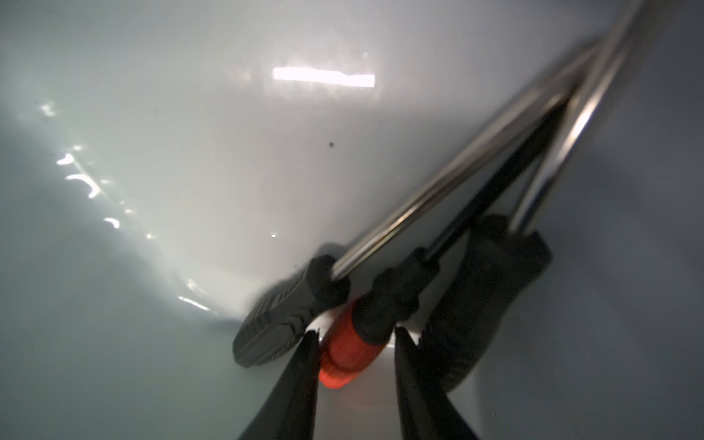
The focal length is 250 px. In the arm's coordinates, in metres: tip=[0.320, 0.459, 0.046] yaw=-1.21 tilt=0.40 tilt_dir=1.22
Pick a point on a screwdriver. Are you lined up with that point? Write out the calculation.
Screwdriver: pixel (267, 338)
Going straight down, the gripper lands at: (363, 355)
Offset right in the image ≈ -0.035 m
Offset up in the image ≈ 0.007 m
Image right, in the arm's axes = (cos(yaw), sin(yaw)) = (cos(-1.21), sin(-1.21)) = (0.353, -0.936)
Image up, in the arm's axes = (-sin(yaw), cos(yaw)) = (0.936, 0.353)
Move = offset right * image right + offset up * image up = -0.035 * (0.353, -0.936) + 0.007 * (0.936, 0.353) = (-0.006, 0.035) m
Goal = tip + move = (0.320, 0.459) + (-0.006, 0.035) = (0.314, 0.494) m
Length of the move = sqrt((-0.006)^2 + 0.035^2) = 0.036 m
Lined up (within 0.02 m)? 0.036 >= 0.02, so no
